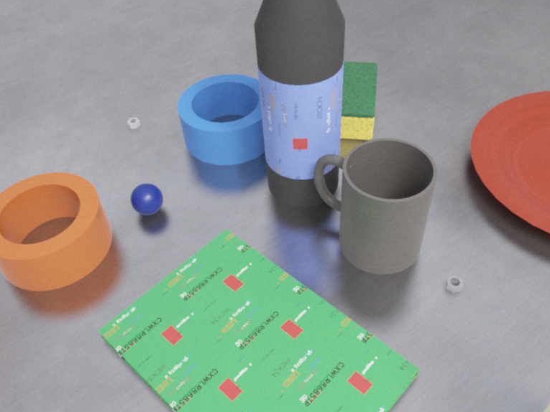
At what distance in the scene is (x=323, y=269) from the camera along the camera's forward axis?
0.518 meters

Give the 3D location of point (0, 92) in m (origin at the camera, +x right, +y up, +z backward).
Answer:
(-0.369, 0.152, -0.746)

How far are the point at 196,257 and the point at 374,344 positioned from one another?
182 millimetres

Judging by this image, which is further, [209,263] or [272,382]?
[209,263]

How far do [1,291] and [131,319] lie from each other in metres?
0.139

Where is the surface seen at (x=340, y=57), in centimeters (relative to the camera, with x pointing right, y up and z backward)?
(5.5, 12.6, -46.7)

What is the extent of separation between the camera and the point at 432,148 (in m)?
0.624

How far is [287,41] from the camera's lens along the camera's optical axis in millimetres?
438

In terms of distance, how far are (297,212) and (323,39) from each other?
0.191m

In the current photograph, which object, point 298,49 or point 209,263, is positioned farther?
point 209,263

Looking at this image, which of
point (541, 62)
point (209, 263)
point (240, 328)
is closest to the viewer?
point (240, 328)

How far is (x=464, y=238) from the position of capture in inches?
21.04

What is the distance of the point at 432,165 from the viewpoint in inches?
18.34

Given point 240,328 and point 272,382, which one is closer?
point 272,382

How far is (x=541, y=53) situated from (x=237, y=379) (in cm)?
59.8

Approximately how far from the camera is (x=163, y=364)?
449mm

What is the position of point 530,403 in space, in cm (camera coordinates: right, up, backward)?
(19.5, -15.1, -42.2)

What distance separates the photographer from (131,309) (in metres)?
0.487

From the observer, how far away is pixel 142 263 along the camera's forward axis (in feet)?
1.755

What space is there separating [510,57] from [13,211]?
63.4cm

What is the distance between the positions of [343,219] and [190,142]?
0.217 m

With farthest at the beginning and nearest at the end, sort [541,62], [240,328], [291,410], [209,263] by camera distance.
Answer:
[541,62] > [209,263] > [240,328] > [291,410]

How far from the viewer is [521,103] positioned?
644 millimetres
